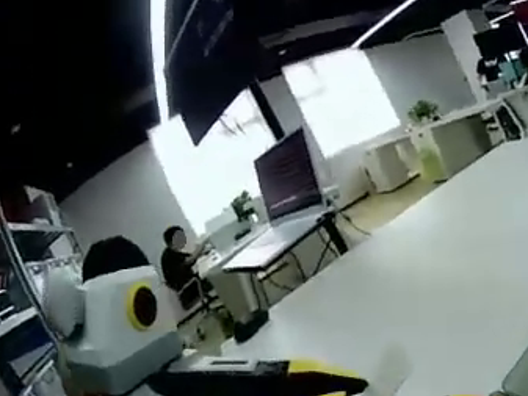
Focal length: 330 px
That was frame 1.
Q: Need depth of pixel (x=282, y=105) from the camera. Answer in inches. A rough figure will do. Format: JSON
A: {"estimate_in": 198}
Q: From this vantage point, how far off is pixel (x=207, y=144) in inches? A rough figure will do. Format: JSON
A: {"estimate_in": 179}
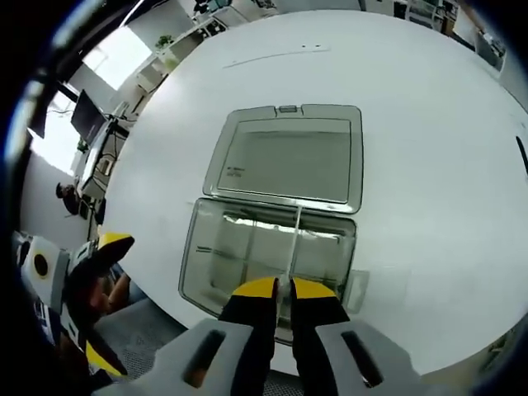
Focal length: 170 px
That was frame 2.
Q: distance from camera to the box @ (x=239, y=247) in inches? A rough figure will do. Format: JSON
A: {"estimate_in": 8}
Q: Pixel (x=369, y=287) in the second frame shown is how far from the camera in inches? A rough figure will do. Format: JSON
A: {"estimate_in": 6}
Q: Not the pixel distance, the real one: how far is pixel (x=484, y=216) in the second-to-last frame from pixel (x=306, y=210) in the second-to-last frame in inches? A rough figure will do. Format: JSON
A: {"estimate_in": 20}
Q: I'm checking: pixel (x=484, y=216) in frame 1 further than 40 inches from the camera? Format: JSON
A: {"estimate": false}
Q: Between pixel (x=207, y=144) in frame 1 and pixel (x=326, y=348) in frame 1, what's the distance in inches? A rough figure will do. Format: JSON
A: {"estimate_in": 169}
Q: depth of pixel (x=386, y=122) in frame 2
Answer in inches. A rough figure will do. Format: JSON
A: {"estimate_in": 7}
